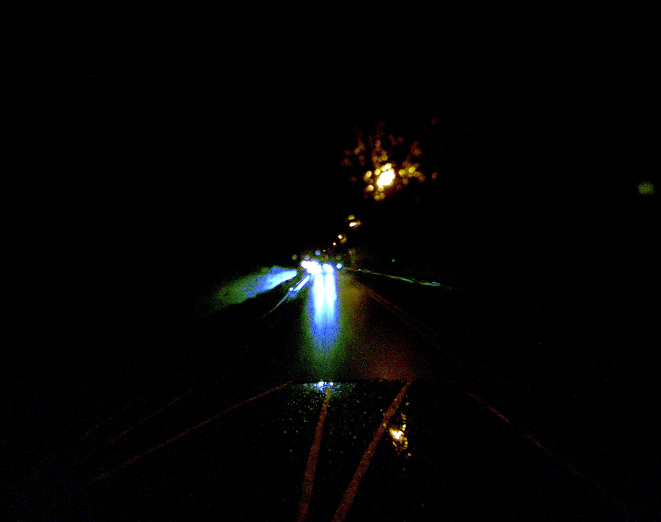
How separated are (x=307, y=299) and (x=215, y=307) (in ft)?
15.1

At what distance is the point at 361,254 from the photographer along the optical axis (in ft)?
138

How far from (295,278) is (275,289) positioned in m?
8.59

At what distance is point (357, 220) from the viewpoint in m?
19.8

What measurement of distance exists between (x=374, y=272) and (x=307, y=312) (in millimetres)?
19899

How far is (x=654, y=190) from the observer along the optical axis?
16.7 feet

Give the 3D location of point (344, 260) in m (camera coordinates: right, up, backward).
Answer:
(4.20, 0.95, -74.83)

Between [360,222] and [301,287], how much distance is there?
25.0 feet

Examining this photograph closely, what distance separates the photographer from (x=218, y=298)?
658 cm

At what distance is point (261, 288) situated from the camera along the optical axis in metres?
10.7

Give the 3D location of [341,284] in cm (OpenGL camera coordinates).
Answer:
(66, -144, -1615)

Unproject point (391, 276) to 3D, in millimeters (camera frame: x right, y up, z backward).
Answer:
(5338, -1126, -20649)

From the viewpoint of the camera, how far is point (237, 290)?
26.1 feet

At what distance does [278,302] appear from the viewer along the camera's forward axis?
29.5ft

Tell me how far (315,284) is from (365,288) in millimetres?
4594

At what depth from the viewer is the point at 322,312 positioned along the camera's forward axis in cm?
761

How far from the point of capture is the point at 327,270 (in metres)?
30.8
